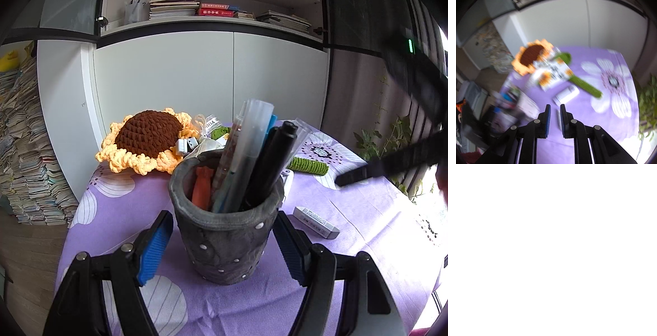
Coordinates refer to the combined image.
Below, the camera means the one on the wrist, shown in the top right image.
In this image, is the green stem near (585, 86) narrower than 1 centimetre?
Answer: No.
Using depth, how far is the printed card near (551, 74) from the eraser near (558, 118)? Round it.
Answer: 14 centimetres.
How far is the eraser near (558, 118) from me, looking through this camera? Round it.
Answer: 20 centimetres.
